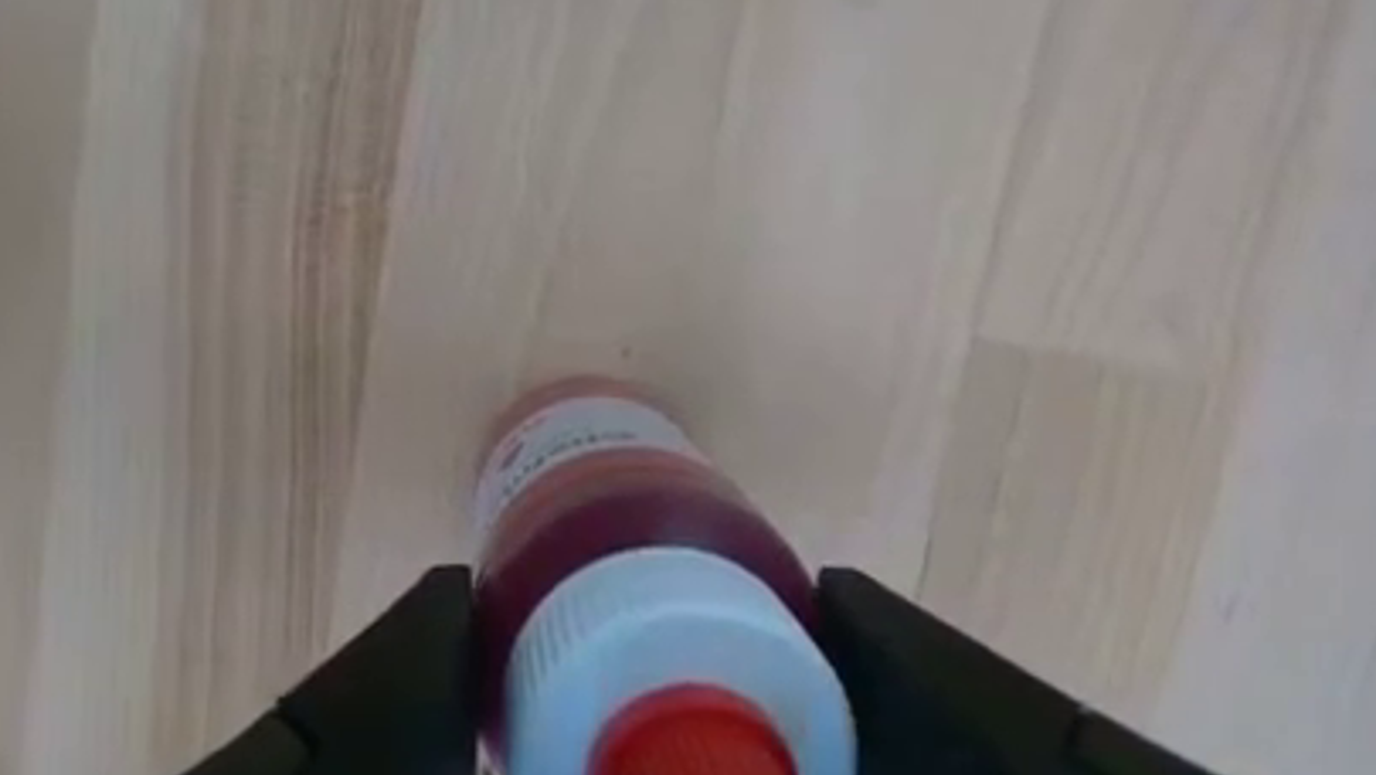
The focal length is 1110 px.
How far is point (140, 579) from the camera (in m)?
0.18
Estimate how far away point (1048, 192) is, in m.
0.17
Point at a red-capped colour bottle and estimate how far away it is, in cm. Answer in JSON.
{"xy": [671, 729], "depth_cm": 7.6}
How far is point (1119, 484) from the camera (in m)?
0.18
